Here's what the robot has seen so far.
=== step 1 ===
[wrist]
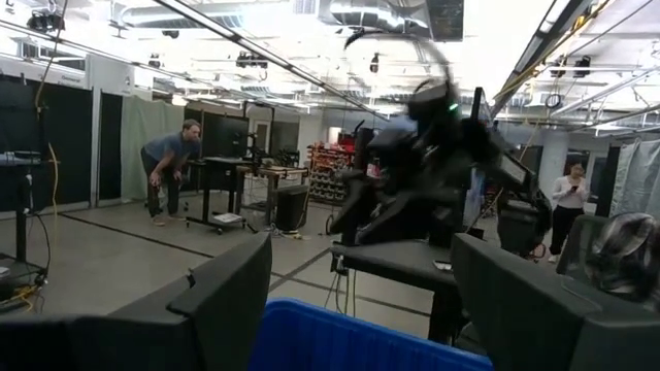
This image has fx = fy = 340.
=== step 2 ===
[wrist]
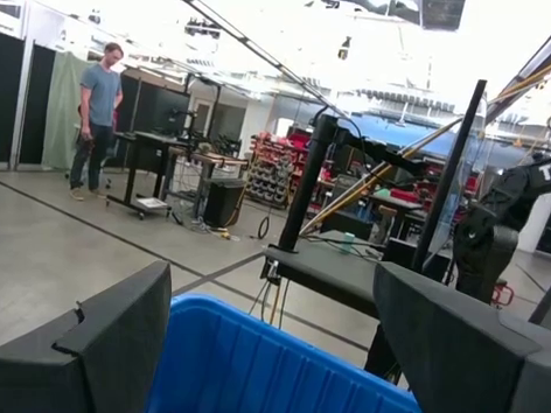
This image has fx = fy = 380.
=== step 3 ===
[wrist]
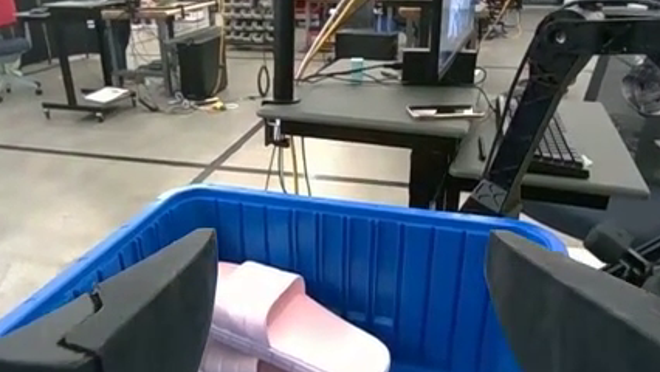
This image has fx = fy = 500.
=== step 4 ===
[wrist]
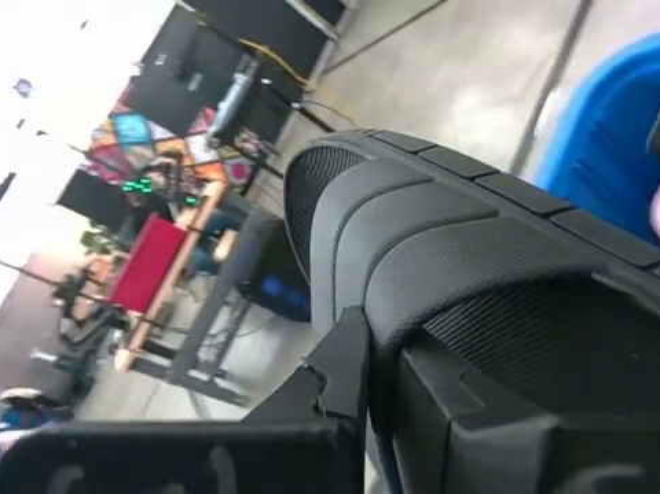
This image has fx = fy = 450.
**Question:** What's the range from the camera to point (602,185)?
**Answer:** 0.33 m

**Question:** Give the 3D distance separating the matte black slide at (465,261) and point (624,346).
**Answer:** 0.05 m

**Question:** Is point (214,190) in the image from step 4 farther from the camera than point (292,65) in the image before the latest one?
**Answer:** yes

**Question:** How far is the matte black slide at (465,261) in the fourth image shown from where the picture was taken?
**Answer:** 0.09 m

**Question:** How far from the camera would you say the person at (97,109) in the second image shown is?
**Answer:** 4.19 m

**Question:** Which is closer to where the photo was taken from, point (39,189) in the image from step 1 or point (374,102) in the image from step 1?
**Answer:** point (39,189) in the image from step 1

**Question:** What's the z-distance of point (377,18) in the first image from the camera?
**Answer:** 3.47 m

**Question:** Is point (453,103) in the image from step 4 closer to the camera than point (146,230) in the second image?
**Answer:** yes

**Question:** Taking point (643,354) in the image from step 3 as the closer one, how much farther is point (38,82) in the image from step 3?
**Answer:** 4.70 m

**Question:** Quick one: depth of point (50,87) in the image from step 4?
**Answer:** 4.05 m

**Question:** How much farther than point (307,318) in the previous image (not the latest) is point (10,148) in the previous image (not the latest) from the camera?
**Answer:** 3.03 m

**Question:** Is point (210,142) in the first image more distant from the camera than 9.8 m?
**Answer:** no

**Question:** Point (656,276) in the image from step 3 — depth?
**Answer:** 0.55 m

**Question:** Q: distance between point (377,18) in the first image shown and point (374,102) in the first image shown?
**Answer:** 1.84 m

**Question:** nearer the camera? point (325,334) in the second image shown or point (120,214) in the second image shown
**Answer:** point (325,334) in the second image shown

